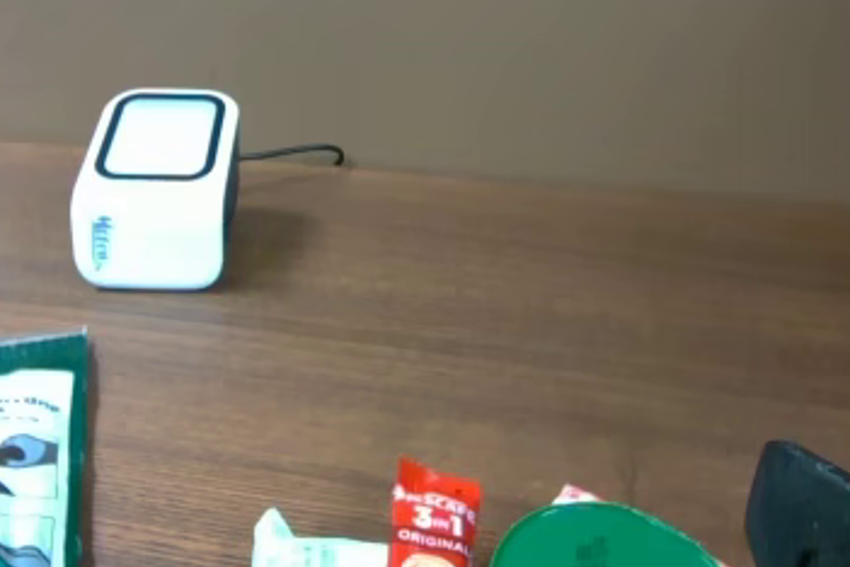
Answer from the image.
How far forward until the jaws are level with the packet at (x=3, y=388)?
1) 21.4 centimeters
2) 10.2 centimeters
1
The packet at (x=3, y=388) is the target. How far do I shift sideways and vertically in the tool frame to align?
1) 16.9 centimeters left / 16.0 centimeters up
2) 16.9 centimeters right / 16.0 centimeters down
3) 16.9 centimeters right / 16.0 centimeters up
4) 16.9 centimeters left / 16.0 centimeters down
4
